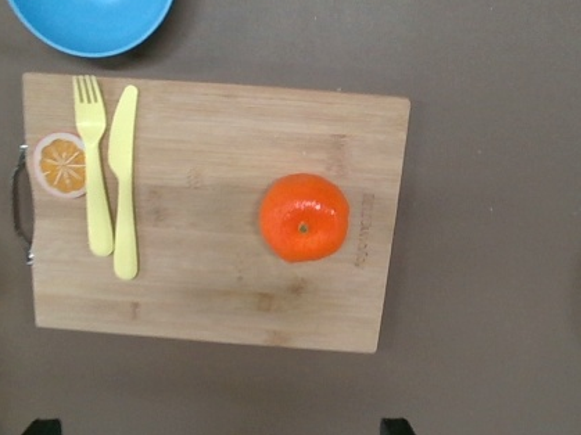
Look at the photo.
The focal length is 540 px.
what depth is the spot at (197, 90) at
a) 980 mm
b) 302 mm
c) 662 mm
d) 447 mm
d) 447 mm
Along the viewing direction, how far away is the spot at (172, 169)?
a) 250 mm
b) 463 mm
b) 463 mm
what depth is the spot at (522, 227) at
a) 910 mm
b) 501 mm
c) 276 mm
b) 501 mm
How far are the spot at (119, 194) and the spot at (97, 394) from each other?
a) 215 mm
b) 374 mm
a) 215 mm
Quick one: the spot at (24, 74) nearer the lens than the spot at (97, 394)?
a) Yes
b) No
a) Yes
